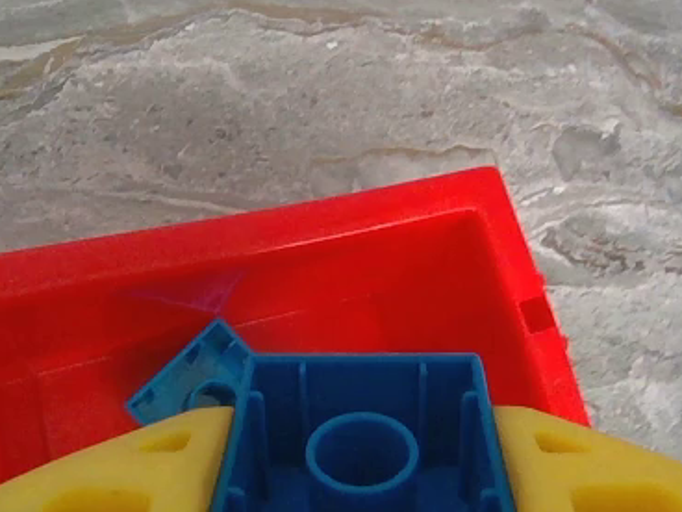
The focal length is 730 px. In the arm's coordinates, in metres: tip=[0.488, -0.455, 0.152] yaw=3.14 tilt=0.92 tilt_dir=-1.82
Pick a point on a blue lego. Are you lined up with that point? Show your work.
Blue lego: at (364, 466)
Where the gripper would land if it went straight down: (358, 453)
Offset right in the picture ≈ 0.000 m
Offset up in the picture ≈ -0.002 m
Picture right, in the arm's axes = (cos(yaw), sin(yaw)) = (cos(3.14), sin(3.14)) = (-1.000, 0.002)
Picture up, in the arm's axes = (-sin(yaw), cos(yaw)) = (-0.002, -1.000)
Move = offset right × picture right + offset up × picture up = 0.000 × (-1.000, 0.002) + (-0.002) × (-0.002, -1.000) = (0.000, 0.002) m
Target = tip + move = (0.488, -0.455) + (0.000, 0.002) = (0.488, -0.453) m
Distance to move = √(0.000² + 0.002²) = 0.002 m
Lined up (within 0.02 m)? 0.002 < 0.02, so yes
